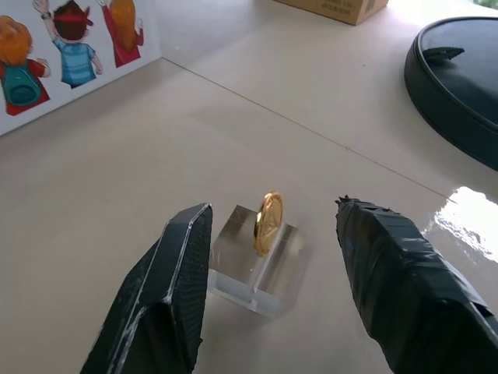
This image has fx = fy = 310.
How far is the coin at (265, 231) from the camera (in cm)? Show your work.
Physical size ~ 2.7 cm
Endpoints: (260, 256), (276, 191)
Apparent size = sqrt((276 - 260)**2 + (256 - 191)**2) = 67 px
Depth = focal length * physical size / apparent size = 310 * 2.7 / 67 = 12.5 cm
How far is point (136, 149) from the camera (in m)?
0.17
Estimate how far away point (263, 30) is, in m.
0.29
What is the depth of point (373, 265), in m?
0.07
